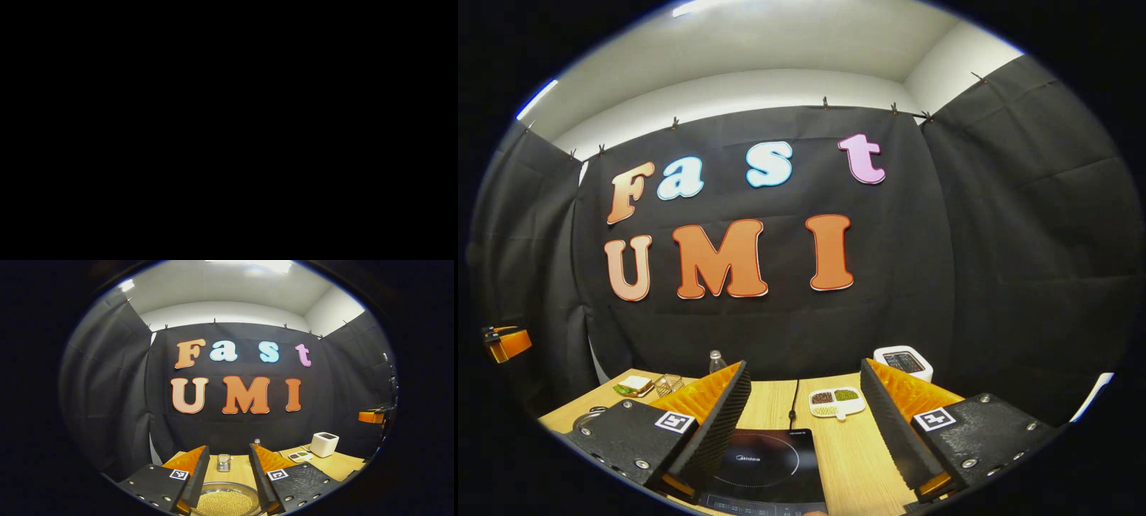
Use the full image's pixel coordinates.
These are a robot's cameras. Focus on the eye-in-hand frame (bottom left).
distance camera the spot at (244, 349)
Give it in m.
Close to 0.785 m.
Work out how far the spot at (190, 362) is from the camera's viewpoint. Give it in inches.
Looks like 30.5 in.
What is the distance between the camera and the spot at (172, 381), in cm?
75.7 cm.
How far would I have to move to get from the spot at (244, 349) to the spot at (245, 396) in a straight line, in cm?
Looks like 39.3 cm.
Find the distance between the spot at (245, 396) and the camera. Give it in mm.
I'd estimate 755 mm.
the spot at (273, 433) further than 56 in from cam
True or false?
False.
